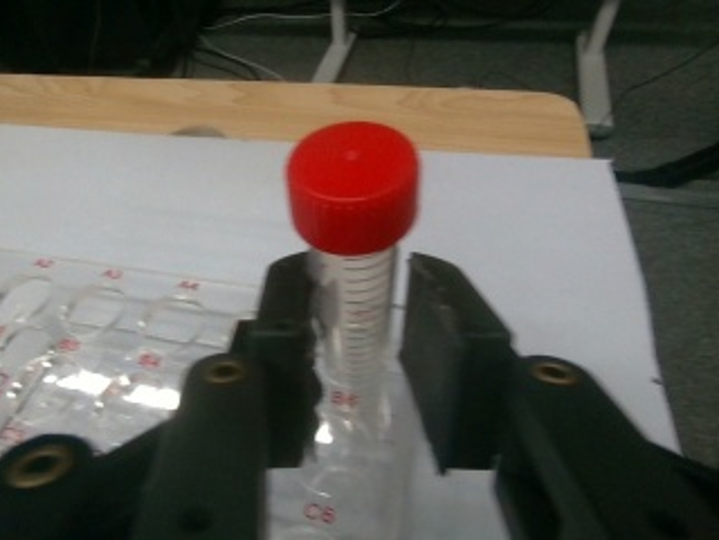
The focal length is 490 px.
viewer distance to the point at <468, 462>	82 millimetres
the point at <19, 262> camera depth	137 millimetres
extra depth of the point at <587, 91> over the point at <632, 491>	1270 millimetres
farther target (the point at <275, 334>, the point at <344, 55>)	the point at <344, 55>
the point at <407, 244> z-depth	233 millimetres
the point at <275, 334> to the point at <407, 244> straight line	168 millimetres
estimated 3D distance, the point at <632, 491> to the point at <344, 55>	1620 millimetres
